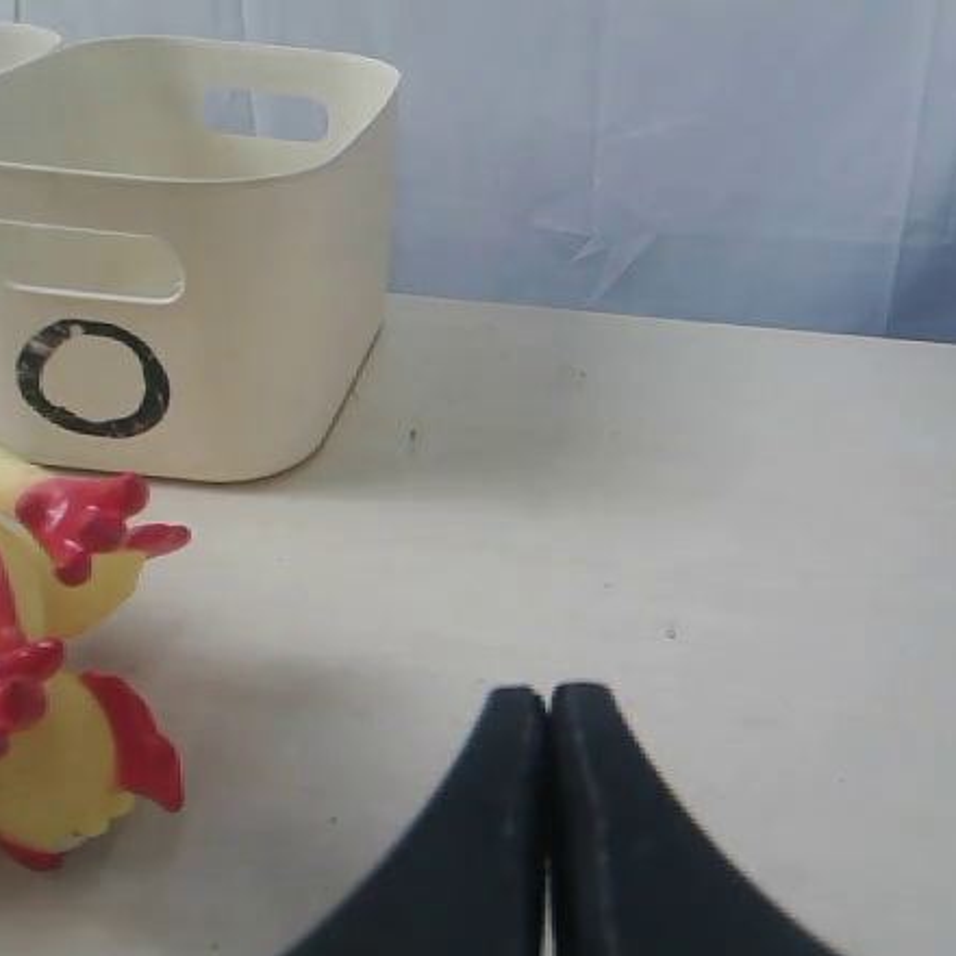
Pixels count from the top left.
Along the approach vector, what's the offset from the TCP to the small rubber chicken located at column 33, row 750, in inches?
5.9
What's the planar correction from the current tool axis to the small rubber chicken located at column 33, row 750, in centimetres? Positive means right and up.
-13.8, -10.1
